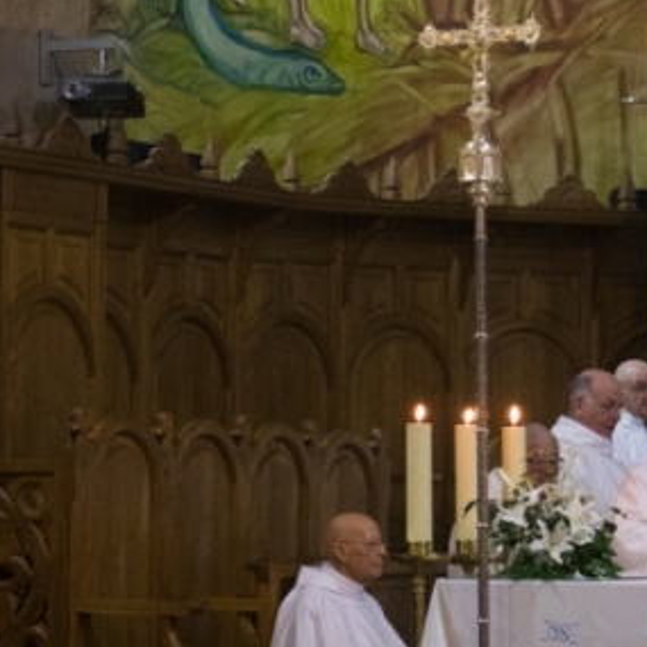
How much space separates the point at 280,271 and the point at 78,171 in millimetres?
3695

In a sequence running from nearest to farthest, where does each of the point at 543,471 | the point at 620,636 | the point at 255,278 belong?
the point at 620,636 → the point at 543,471 → the point at 255,278

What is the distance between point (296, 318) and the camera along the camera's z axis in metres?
26.7

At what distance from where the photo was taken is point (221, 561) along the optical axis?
70.2 feet

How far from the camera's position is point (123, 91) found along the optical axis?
23.3 meters

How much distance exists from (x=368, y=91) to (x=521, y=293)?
1.51m

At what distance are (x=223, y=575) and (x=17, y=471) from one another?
7.07 ft

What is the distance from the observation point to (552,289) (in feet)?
93.4

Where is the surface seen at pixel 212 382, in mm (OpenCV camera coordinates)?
(-580, 308, 25748)

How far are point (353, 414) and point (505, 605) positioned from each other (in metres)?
11.6

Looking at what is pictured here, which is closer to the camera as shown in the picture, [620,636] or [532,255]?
[620,636]

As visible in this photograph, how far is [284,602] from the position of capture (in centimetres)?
1782

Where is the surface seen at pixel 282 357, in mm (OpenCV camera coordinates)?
(-221, 184, 26639)

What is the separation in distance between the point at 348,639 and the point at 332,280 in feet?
31.5

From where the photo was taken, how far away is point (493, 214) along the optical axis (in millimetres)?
27265

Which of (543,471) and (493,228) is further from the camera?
(493,228)

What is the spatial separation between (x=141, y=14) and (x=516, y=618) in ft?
38.3

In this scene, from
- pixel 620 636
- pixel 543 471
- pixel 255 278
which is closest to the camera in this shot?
pixel 620 636

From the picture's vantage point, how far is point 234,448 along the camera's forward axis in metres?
21.5

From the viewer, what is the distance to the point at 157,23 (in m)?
26.9

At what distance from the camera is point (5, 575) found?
766 inches

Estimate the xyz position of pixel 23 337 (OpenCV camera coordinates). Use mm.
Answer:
(-1376, 63, 22686)

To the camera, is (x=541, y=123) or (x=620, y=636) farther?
(x=541, y=123)
